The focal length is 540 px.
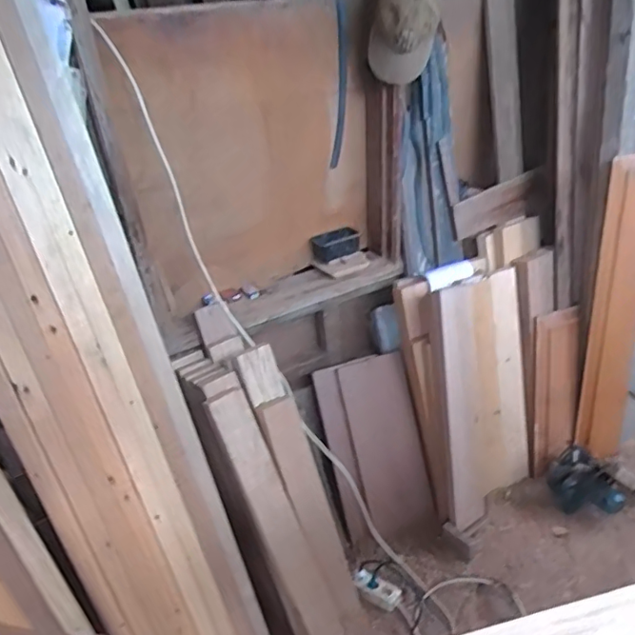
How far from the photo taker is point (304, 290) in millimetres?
1596

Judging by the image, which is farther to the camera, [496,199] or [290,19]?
[496,199]

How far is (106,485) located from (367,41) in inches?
49.85

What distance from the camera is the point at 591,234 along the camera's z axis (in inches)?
65.39

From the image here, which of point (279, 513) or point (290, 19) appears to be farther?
point (290, 19)

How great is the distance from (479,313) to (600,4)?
2.906 feet

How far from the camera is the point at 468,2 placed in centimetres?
163.9

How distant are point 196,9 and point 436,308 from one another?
0.950 m

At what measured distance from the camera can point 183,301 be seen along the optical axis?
4.911ft

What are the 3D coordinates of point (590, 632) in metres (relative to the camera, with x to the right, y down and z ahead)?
(0.249, 0.286, 0.453)

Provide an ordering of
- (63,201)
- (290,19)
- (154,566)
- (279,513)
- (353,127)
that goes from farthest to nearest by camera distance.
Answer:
(353,127) > (290,19) > (279,513) > (154,566) > (63,201)

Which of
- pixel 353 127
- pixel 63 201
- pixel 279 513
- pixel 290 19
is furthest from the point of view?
pixel 353 127

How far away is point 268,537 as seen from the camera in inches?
49.55

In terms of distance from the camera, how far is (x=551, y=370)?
5.740ft

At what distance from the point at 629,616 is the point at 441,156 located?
1436mm

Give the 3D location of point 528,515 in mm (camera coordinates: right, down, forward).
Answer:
(695, 650, 1686)

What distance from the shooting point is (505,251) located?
1.710m

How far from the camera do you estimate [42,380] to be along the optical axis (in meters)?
0.941

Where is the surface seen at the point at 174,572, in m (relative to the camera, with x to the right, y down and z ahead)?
(-0.291, 0.520, 1.060)

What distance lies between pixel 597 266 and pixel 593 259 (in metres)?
0.025

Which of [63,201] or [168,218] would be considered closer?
[63,201]

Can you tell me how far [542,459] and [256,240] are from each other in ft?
3.940

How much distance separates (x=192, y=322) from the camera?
4.761 ft
